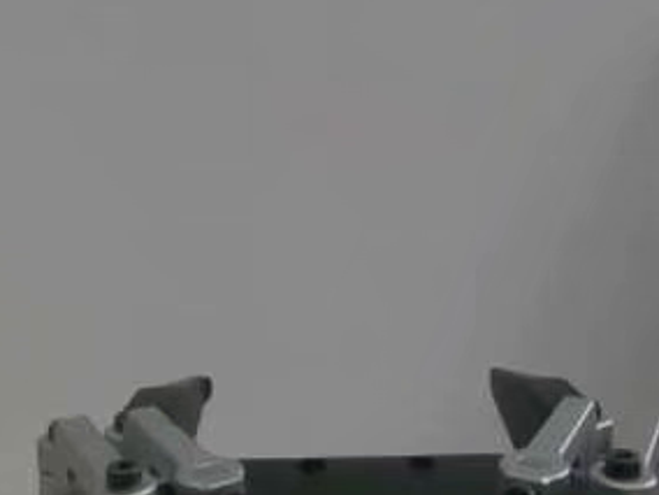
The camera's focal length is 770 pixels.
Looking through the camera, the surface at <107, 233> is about 23 inches away.
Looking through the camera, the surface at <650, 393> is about 26 inches away.
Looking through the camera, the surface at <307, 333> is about 24 inches away.
